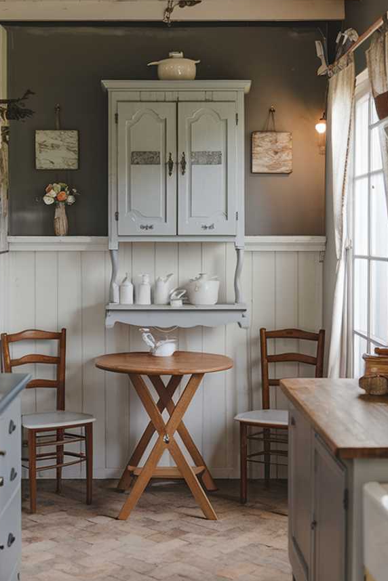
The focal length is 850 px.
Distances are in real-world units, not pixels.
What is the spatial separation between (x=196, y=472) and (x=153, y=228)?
1.44 metres

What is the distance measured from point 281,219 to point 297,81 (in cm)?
87

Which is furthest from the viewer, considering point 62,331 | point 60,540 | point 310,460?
point 62,331

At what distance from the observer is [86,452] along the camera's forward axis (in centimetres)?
496

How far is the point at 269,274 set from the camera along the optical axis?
5.42 meters

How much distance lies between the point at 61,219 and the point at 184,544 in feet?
6.94

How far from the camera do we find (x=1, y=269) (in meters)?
5.10

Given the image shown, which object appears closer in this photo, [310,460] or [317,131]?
[310,460]

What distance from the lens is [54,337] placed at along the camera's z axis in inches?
205

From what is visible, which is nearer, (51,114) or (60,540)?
(60,540)

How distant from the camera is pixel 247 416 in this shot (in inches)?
195

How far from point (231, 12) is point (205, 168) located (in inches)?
39.3

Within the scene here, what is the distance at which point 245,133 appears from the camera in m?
5.38

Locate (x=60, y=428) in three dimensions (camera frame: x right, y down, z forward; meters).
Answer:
(-0.77, 0.80, 4.89)

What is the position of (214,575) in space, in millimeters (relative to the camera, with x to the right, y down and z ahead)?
(89, 1291, 3890)

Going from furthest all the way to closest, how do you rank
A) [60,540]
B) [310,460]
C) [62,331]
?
[62,331] > [60,540] > [310,460]

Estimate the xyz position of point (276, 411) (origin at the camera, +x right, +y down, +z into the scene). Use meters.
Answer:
(0.49, 0.72, 5.12)

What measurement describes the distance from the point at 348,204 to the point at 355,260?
0.32 meters

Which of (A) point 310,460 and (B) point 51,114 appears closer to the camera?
(A) point 310,460

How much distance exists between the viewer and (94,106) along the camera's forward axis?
210 inches

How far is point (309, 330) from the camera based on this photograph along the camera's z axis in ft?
17.9

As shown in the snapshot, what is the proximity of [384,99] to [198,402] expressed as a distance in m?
2.47

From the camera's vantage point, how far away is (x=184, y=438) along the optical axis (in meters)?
5.00
